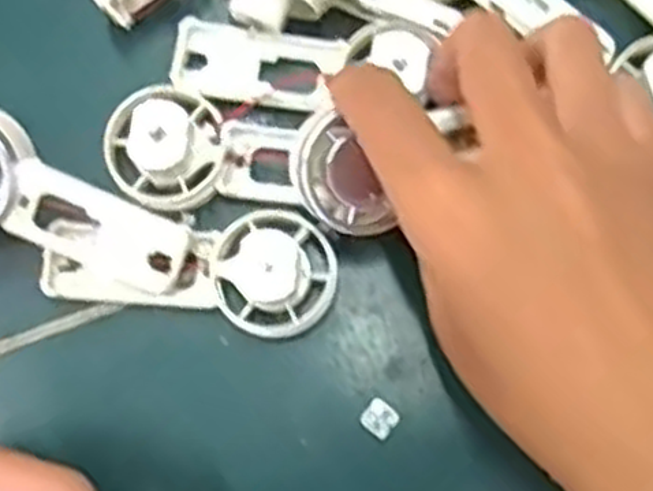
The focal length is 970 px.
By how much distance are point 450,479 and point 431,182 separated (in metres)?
0.110

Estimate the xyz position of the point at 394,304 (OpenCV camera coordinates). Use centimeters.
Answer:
(2.3, 2.0, 32.6)

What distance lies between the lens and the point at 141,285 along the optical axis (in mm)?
314

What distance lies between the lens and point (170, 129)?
0.306 m

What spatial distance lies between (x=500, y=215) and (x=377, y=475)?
0.109 metres

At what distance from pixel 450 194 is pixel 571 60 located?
2.10 inches

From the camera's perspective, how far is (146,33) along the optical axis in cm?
34.5

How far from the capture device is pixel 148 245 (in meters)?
0.311

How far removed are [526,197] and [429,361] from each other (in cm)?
9.3

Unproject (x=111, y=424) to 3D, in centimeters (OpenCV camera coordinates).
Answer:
(-7.0, 5.9, 32.3)

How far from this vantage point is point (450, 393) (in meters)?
0.317

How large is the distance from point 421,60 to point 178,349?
0.123 m

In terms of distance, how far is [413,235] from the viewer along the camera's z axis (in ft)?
0.838

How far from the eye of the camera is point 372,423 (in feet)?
1.032

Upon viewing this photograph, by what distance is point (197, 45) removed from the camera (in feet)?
1.095

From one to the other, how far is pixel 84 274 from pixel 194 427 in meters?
0.062

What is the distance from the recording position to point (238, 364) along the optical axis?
0.323m

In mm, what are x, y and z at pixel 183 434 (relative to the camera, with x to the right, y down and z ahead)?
(-46, 61, 321)
